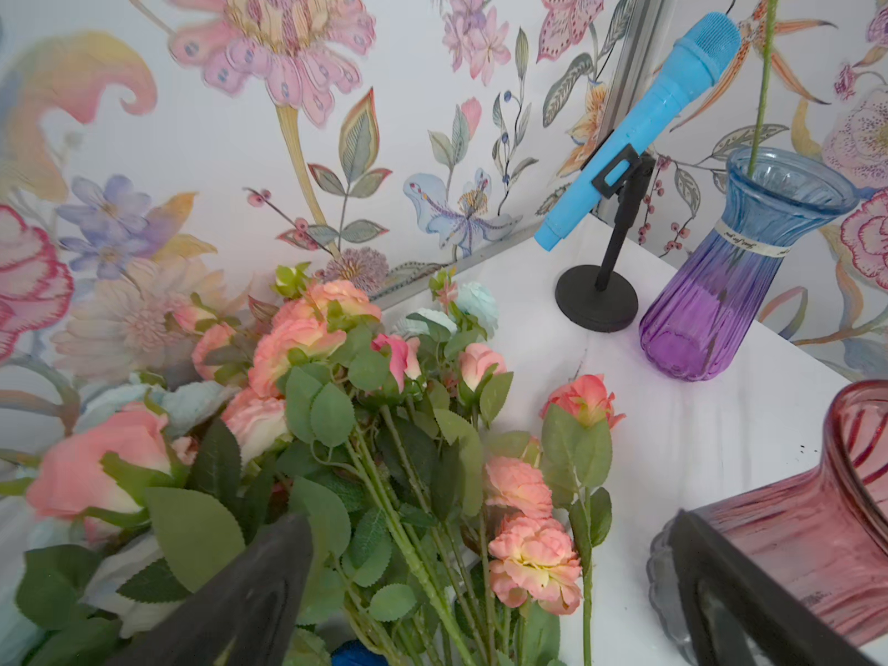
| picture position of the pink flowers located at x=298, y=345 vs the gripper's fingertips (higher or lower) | Higher |
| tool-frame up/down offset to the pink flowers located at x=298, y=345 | Down by 0.050 metres |
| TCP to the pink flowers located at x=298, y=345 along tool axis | 0.179 metres |
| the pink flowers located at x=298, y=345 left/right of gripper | Left |
